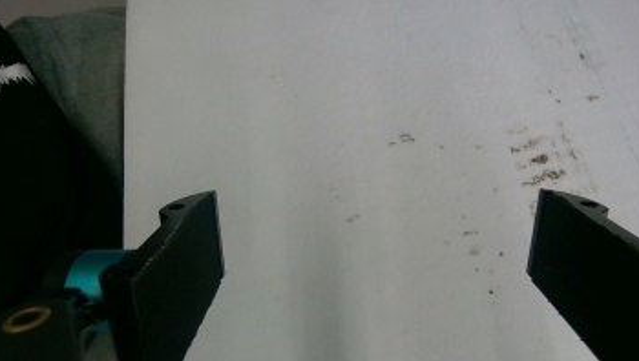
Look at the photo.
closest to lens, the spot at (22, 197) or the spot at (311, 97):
spot at (311, 97)
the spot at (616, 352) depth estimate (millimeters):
73
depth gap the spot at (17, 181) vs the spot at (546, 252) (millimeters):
213
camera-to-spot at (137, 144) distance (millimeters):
237
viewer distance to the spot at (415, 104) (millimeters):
247
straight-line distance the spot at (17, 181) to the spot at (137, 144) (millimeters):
143
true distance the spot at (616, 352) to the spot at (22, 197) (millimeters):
368
